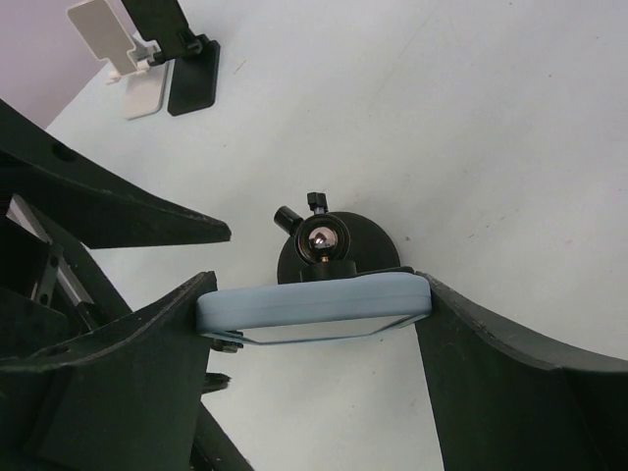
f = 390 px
Tell me if the spot at pixel (382,366) is farther away than the spot at pixel (437,319). (Y/N) Answer: Y
Which is more close to camera, the spot at pixel (102,262) or the spot at pixel (572,116)? Answer: the spot at pixel (572,116)
Let me know the depth of the spot at pixel (418,45). Answer: approx. 440 mm
Say whether the spot at pixel (537,173) is located less than 160 mm from the camera that shot this. (Y/N) Answer: N
